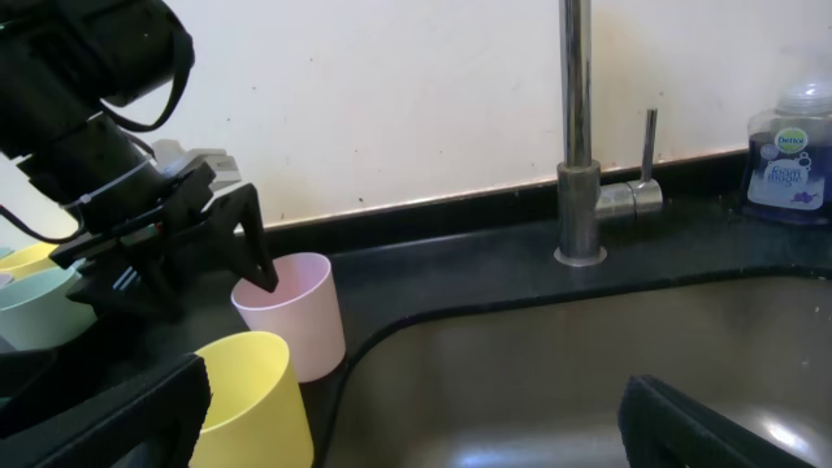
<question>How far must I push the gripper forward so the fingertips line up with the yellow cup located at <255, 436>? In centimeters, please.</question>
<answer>That'd be 7.1 cm.</answer>
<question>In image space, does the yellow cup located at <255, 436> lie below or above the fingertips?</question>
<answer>The yellow cup located at <255, 436> appears below the fingertips in the image.</answer>
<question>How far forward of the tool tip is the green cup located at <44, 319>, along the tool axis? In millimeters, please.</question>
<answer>About 228 mm, forward only.</answer>
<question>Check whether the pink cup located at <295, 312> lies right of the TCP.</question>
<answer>no</answer>
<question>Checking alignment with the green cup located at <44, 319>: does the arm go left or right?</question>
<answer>Looks like left.</answer>
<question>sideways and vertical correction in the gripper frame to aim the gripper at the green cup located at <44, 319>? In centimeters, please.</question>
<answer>The sideways and vertical offset from the gripper's axis to the green cup located at <44, 319> is 34.1 cm to the left and 17.1 cm down.</answer>
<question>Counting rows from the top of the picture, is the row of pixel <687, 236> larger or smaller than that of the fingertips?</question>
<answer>The row number is smaller for pixel <687, 236>.</answer>
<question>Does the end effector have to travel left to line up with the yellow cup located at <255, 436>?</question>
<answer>yes</answer>
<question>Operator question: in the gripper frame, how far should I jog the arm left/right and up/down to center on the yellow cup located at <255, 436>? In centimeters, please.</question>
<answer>Shift 8.2 cm to the left and 11.4 cm down.</answer>
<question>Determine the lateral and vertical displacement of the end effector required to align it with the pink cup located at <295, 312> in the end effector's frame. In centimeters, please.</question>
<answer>Aligning the claw with the pink cup located at <295, 312> in the gripper's frame takes 8.9 cm to the left and 11.6 cm down.</answer>
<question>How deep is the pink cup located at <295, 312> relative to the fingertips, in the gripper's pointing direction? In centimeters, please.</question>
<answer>That'd be 17.3 cm.</answer>
